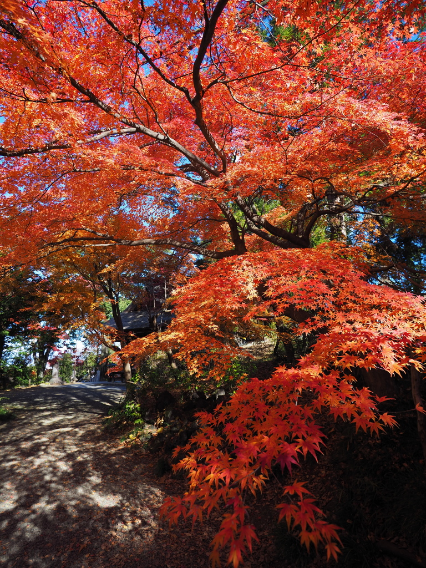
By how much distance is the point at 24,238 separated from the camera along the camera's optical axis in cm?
759

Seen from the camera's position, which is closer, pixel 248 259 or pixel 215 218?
pixel 248 259

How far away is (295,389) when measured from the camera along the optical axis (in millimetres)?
3125

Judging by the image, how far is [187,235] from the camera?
9.70m

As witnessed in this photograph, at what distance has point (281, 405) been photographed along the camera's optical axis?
10.9 ft

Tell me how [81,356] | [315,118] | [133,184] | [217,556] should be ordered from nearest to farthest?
1. [217,556]
2. [315,118]
3. [133,184]
4. [81,356]

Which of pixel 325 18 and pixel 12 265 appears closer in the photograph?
pixel 325 18

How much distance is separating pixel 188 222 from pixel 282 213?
293 cm

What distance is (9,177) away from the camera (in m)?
6.14

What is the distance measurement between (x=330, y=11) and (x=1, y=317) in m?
15.3

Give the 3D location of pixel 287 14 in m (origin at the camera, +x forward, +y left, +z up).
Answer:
(5.14, -1.30, 4.72)

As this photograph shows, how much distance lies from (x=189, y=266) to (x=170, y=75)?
25.1 ft

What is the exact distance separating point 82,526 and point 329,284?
19.5ft

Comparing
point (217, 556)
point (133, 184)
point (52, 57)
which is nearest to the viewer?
point (217, 556)

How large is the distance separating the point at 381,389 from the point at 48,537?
6.33 metres

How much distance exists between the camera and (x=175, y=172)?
7082 mm

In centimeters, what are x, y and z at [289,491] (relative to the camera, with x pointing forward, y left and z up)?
(236, -62, -167)

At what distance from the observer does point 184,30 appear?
14.6ft

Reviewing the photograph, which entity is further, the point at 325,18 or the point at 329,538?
the point at 325,18

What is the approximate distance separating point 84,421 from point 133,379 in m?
2.13

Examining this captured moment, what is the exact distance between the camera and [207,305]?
620 cm

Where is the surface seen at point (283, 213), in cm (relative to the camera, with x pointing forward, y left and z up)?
(915, -219, 219)

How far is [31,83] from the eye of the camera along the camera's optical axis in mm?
4625
